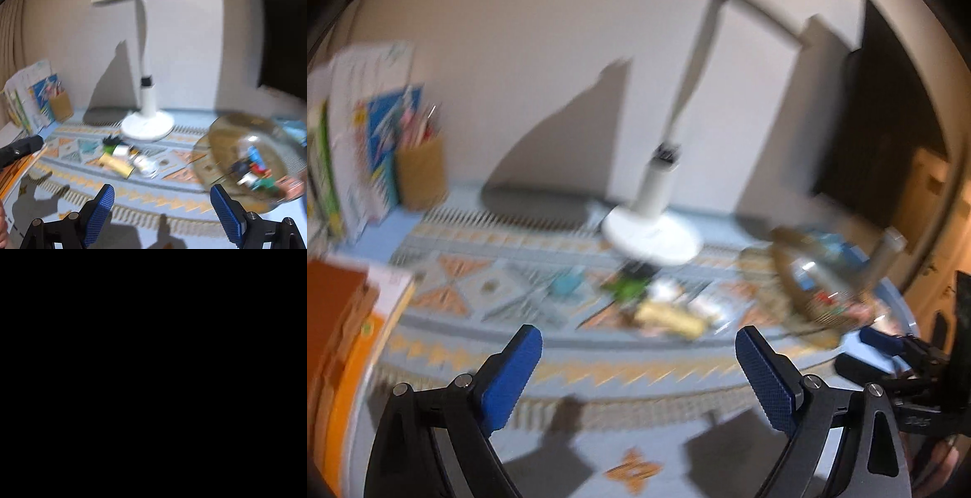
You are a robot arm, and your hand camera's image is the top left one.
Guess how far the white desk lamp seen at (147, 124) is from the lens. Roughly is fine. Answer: 418 millimeters
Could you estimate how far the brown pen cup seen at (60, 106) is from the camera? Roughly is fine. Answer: 515 millimeters
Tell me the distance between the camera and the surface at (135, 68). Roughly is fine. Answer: 456 millimeters
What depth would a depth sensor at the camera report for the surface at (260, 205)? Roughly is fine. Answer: 184 millimeters
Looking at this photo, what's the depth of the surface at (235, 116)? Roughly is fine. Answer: 328 millimeters
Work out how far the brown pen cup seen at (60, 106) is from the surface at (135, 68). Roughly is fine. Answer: 346 millimeters
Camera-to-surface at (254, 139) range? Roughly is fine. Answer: 313 millimeters
